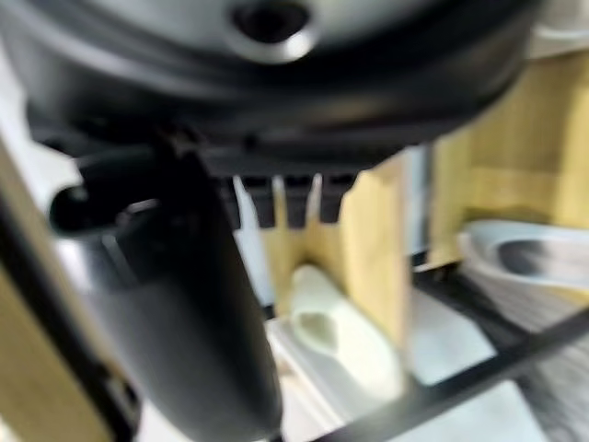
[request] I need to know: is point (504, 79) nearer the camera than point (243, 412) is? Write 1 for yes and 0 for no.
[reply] 1
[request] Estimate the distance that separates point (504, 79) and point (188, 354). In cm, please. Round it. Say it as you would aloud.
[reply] nine centimetres
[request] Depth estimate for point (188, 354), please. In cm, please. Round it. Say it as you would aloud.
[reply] seven centimetres
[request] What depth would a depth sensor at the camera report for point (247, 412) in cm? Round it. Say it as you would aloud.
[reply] nine centimetres
